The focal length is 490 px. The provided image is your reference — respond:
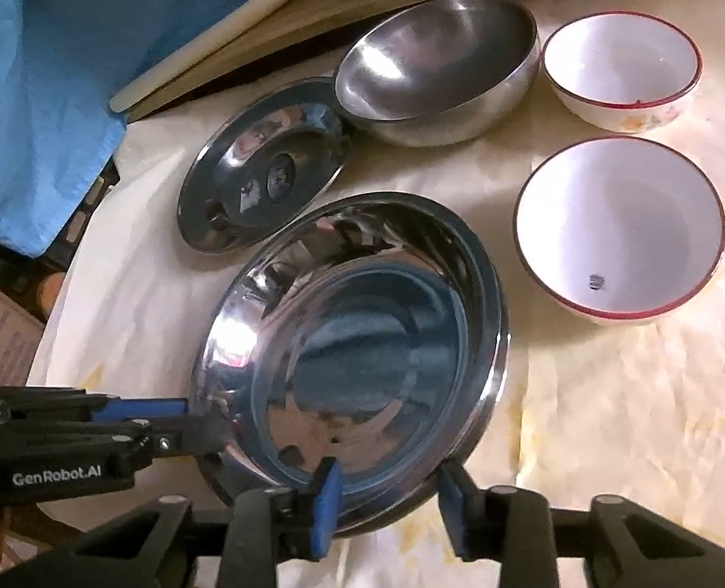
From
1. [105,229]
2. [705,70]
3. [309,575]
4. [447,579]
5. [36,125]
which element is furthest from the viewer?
[105,229]

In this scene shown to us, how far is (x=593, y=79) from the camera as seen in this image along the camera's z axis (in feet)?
0.800

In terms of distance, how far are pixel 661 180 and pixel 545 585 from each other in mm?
192

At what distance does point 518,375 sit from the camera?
204 mm

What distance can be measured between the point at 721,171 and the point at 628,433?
0.479ft

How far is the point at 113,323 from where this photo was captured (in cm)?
38.9

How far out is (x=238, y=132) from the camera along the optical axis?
0.378 m

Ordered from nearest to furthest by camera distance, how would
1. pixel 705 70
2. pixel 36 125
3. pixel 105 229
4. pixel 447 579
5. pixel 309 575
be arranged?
pixel 447 579, pixel 309 575, pixel 705 70, pixel 36 125, pixel 105 229

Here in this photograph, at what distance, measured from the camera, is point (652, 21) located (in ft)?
0.699

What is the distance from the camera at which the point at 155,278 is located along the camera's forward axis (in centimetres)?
38.6

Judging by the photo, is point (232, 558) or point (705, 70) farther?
point (705, 70)

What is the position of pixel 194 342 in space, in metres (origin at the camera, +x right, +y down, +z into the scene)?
(-0.116, 0.032, 0.321)

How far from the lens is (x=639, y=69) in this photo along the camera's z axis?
0.753ft

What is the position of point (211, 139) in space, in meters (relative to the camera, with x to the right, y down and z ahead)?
(-0.126, -0.131, 0.381)

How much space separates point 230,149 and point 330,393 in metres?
0.253

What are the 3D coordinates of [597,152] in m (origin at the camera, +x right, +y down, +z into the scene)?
(0.105, -0.067, 0.197)

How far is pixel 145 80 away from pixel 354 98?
0.799ft

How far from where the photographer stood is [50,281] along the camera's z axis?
39.9cm

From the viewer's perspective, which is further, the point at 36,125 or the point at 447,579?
the point at 36,125

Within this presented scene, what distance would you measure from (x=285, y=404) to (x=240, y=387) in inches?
1.07

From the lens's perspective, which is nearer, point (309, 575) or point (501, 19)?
point (309, 575)

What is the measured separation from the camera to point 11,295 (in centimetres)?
38.3

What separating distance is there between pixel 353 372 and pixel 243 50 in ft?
0.948
